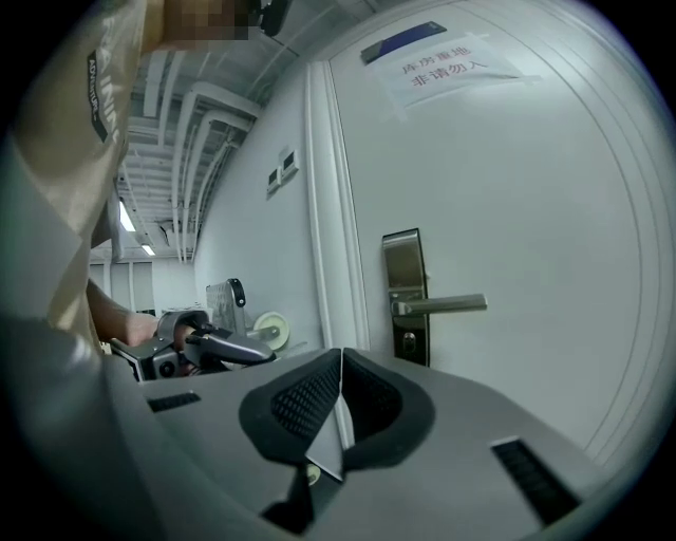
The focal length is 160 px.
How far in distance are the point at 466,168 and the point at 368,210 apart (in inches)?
7.92

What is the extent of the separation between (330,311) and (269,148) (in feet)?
2.538

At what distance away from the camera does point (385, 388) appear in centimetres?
6.1

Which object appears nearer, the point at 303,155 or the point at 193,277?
the point at 303,155

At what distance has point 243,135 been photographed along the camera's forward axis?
888 mm

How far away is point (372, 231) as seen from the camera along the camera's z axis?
1.048 feet

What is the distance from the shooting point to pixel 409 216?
0.271 meters

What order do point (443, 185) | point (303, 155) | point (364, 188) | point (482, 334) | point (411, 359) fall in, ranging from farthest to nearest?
1. point (303, 155)
2. point (364, 188)
3. point (411, 359)
4. point (443, 185)
5. point (482, 334)

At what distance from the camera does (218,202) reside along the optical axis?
1.290 meters

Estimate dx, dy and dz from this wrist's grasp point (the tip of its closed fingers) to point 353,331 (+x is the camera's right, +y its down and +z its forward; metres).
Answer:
(0.033, 0.082, 0.242)

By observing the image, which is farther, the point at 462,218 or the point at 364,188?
the point at 364,188

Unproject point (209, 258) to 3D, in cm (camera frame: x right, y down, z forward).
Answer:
(-157.7, -15.8, 159.5)

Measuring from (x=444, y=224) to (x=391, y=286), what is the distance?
0.143m

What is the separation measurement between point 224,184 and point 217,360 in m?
1.644

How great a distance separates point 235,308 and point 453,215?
50.0 centimetres

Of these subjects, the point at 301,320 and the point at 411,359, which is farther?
the point at 301,320

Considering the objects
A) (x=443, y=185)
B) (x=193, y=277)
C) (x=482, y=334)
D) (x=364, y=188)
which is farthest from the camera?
(x=193, y=277)

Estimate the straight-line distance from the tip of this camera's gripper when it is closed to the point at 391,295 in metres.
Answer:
0.207

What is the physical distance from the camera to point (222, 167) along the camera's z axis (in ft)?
4.149

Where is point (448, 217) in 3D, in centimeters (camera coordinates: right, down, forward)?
(17.6, -9.0, 22.9)

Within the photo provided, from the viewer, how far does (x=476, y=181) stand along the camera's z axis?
192 millimetres

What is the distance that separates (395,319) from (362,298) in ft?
0.273

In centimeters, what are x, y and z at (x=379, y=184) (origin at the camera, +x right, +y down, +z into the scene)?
(7.9, -18.1, 30.3)

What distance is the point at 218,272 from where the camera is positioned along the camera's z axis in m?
1.250

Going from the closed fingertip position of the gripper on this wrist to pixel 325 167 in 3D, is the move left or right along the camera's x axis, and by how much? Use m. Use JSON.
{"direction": "left", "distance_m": 0.034}

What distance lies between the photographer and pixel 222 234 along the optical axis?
3.679 ft

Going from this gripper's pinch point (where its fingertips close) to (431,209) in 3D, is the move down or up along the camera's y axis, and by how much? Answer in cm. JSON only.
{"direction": "up", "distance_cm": 16.0}
